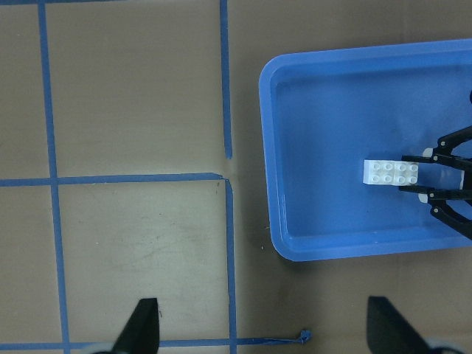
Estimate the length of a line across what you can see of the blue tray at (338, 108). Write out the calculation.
Physical size ≈ 26.4 cm
Opposite edges: (364, 48), (380, 254)
Apparent size = √((380 − 364)² + (254 − 48)²) = 207 px
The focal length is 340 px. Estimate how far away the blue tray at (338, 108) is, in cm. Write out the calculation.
Depth = focal length × physical size ÷ apparent size = 340 × 26.4 ÷ 207 = 43.4 cm
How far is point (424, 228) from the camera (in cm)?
47.4
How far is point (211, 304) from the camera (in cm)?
49.0
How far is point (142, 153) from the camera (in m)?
0.471
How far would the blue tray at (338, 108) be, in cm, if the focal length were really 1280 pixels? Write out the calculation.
Depth = focal length × physical size ÷ apparent size = 1280 × 26.4 ÷ 207 = 163.2 cm
